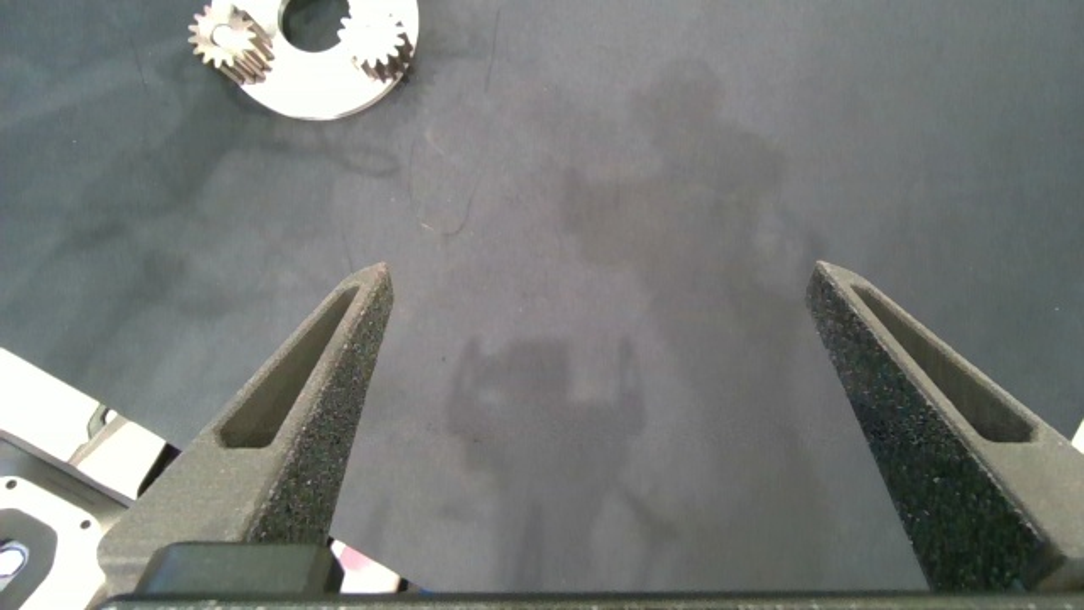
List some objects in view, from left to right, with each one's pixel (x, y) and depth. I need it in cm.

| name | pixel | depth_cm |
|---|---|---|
| small metal gear | [226, 38] | 34.9 |
| silver metal gear plate | [305, 85] | 37.1 |
| small metal gear | [378, 43] | 35.2 |

